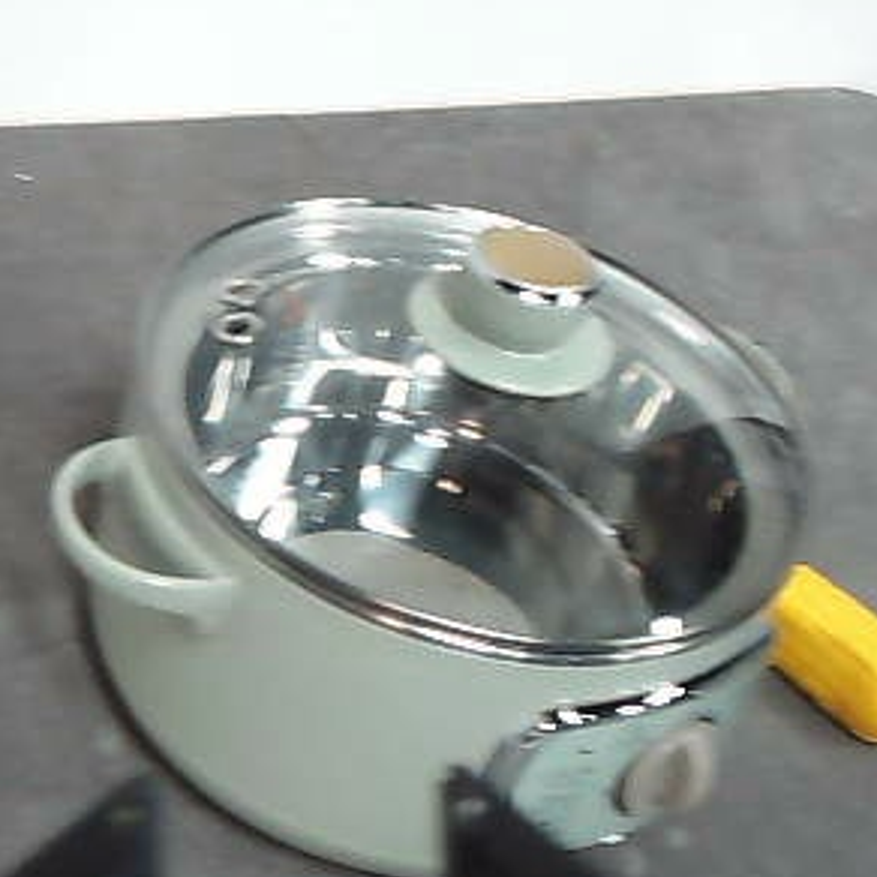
Point to the sage-green round cooker pot, then give the depth in m.
(310, 704), 0.413 m

